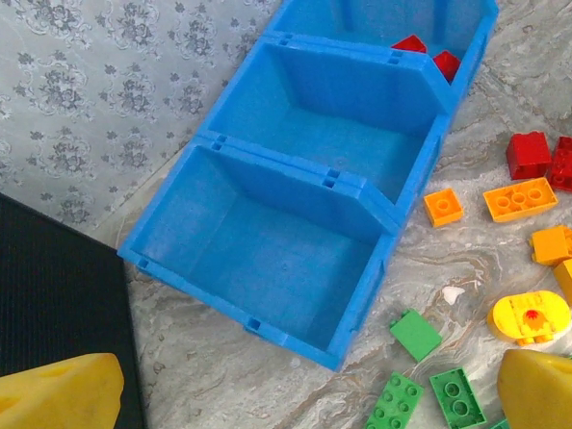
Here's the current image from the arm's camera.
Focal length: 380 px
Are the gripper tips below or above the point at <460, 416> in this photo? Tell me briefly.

The gripper tips appear above the point at <460, 416> in the photo.

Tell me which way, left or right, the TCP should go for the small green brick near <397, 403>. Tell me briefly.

Going by the photo, right.

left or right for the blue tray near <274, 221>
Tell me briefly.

My answer: left.

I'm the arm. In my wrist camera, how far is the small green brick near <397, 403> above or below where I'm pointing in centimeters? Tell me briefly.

22.2 centimetres down relative to the gripper axis.

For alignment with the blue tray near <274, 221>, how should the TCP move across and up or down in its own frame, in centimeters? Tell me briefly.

Shift 4.0 centimetres left and 12.2 centimetres down.

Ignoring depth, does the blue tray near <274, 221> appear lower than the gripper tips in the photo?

No.

